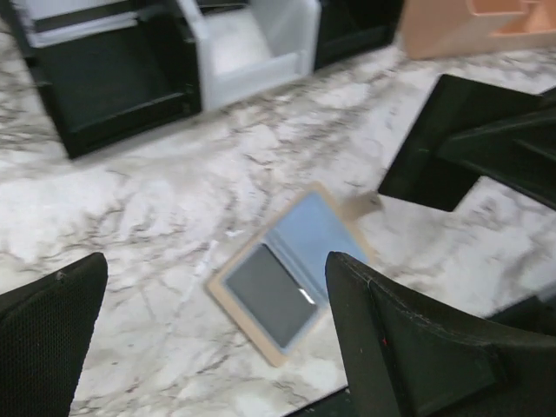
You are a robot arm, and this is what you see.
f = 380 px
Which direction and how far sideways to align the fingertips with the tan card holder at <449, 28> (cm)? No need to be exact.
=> 25 centimetres right
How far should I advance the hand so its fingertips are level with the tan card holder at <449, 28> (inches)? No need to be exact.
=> 13 inches
